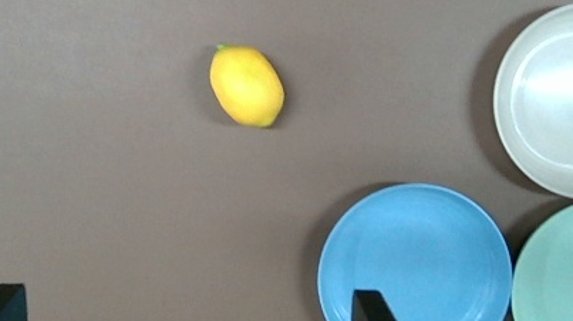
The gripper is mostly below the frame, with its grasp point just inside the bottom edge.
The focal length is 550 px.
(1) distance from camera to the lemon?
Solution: 51.9 centimetres
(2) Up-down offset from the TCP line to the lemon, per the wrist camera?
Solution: up 5.3 centimetres
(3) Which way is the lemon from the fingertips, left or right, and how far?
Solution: right 3.0 centimetres
